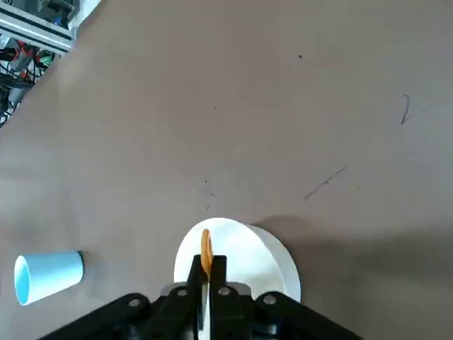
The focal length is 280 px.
Is the cup at pixel (41, 274)'s width bigger than 100 millimeters? Return a boolean.
false
